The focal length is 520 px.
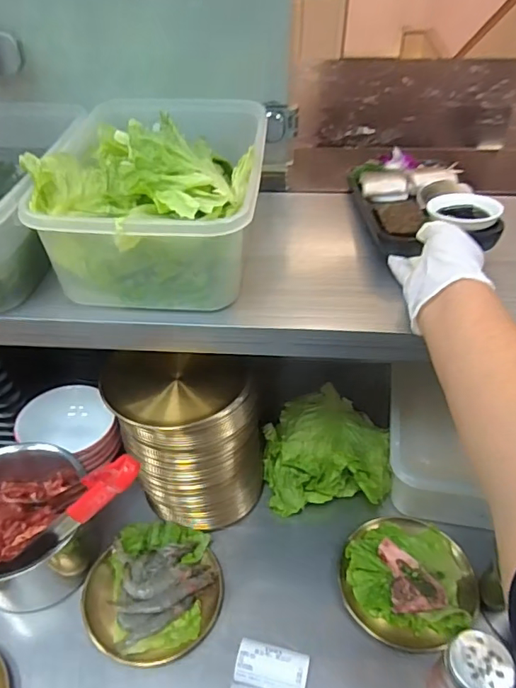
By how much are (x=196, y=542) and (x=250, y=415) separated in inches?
7.86

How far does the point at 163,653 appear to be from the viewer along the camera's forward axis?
0.565 meters

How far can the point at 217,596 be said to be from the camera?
1.996ft

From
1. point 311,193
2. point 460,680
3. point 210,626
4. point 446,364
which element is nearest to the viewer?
point 446,364

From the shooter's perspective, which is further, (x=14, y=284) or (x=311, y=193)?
(x=311, y=193)

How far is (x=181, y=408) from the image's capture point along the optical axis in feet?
1.936

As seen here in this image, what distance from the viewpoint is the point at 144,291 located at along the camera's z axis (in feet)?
1.713

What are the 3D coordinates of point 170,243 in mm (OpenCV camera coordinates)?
(-81, -91, 483)

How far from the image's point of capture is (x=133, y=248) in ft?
1.583

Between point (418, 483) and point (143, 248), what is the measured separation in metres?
0.430

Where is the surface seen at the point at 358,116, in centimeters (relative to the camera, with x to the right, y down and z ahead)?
(17.7, -39.8, 95.2)

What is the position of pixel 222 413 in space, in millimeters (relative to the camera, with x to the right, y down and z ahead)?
(-41, 81, 592)

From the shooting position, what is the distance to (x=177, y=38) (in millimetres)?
681

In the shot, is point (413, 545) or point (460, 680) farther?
point (413, 545)

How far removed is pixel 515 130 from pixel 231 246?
64.7cm

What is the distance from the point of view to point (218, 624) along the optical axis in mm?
590

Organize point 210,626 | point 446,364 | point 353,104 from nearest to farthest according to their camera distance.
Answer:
point 446,364 < point 210,626 < point 353,104

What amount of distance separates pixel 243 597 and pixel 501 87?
41.17 inches

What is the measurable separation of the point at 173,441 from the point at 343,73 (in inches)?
35.60

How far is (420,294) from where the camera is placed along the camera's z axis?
449mm

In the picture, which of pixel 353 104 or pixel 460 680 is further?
pixel 353 104

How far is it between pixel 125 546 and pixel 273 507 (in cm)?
20.3

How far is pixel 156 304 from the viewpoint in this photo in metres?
0.532
